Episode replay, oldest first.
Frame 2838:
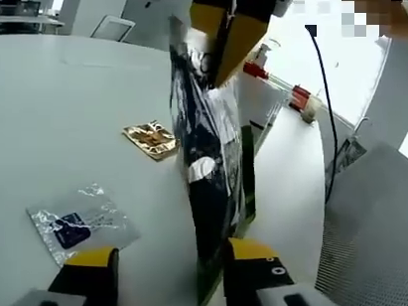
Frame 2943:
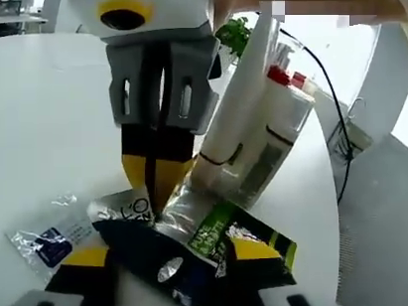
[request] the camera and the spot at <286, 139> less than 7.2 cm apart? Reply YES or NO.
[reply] NO
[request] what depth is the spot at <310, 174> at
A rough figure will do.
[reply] 34 cm
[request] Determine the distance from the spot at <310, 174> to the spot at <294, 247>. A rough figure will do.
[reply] 20 cm
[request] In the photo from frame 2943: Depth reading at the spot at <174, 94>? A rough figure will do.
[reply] 13 cm
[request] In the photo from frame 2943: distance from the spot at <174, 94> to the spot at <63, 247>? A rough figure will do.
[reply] 13 cm
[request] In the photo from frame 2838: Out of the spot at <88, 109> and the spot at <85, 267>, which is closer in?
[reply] the spot at <85, 267>
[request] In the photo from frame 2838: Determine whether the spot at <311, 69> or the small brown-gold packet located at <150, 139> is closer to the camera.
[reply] the small brown-gold packet located at <150, 139>
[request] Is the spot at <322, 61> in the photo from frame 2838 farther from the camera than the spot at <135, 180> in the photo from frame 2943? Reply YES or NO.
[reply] YES
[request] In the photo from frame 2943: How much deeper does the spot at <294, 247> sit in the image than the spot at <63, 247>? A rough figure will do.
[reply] 8 cm
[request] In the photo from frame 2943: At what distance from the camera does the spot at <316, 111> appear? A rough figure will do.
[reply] 215 cm
